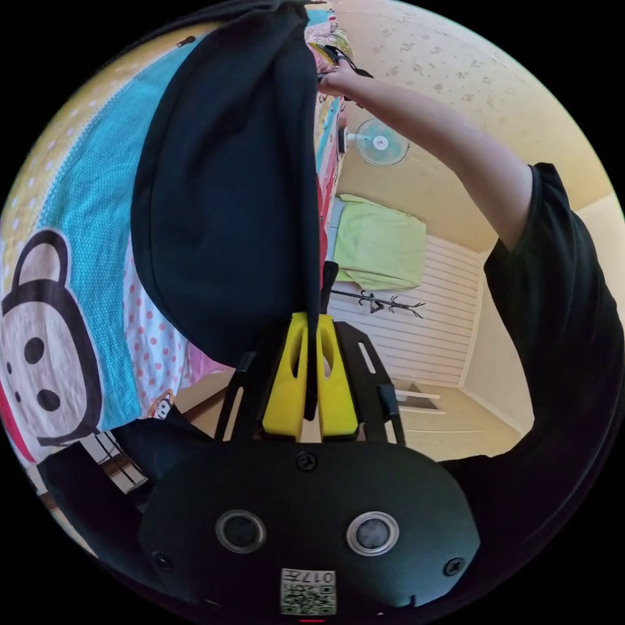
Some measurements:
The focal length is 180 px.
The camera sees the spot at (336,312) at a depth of 233.0 centimetres.
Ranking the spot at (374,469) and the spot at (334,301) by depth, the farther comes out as the spot at (334,301).
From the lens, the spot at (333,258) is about 189.3 centimetres away.
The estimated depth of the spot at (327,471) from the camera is 4.4 centimetres.
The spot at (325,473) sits 4.3 centimetres from the camera.
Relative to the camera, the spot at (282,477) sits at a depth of 4.2 centimetres.
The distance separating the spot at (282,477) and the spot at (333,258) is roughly 199.0 centimetres.
